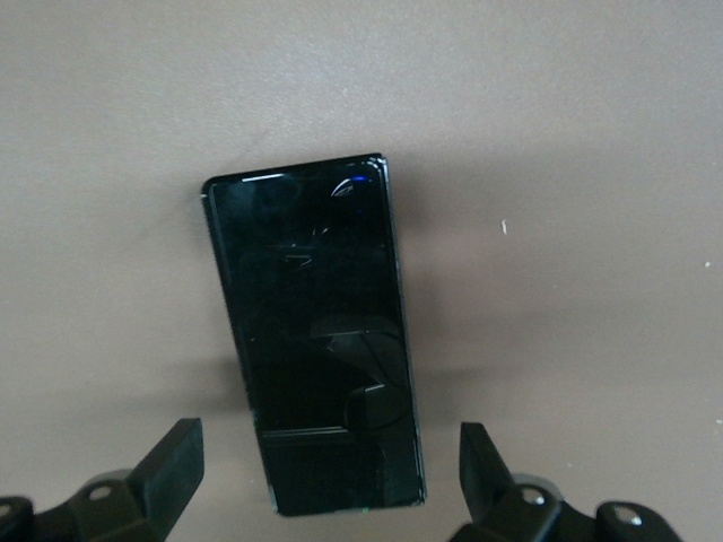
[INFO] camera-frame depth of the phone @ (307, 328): 17.0 cm
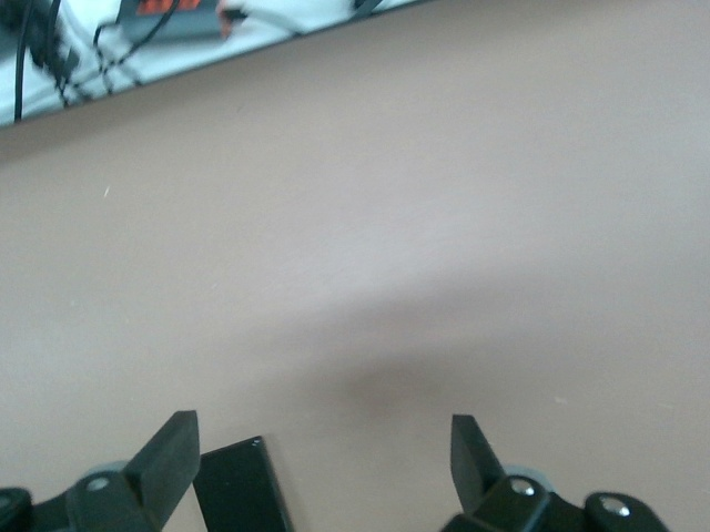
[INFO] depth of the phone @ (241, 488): 38.5 cm
